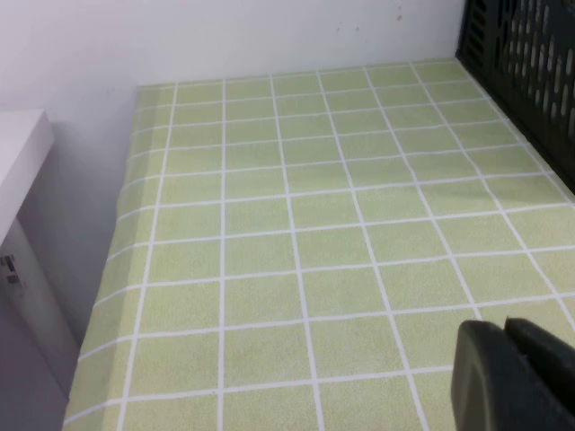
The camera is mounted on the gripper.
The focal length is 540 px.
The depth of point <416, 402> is 27 centimeters.
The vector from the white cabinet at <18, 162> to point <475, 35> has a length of 44 centimeters.
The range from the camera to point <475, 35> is 54 centimeters.
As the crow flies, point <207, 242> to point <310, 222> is 7 centimeters.
